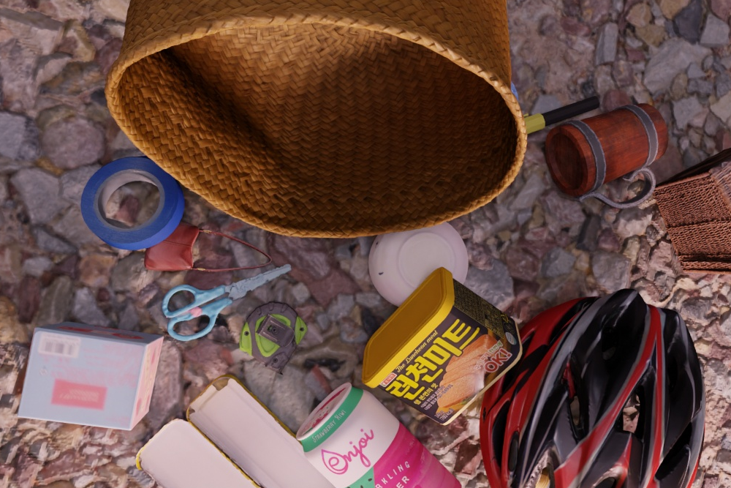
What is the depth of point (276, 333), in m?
0.656
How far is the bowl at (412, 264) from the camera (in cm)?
70.2
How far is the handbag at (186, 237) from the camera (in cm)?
67.1
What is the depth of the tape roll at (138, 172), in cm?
64.1
